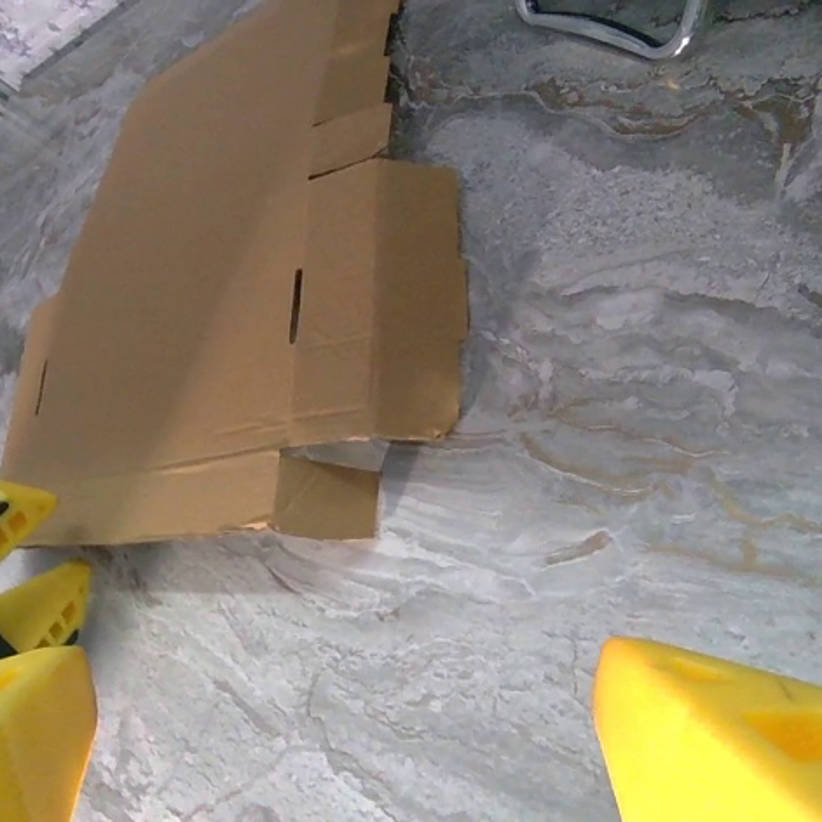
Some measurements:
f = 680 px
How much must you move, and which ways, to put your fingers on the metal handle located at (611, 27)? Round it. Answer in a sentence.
Getting the fingertips onto the metal handle located at (611, 27) requires moving 12 cm right, 10 cm up and 26 cm forward.

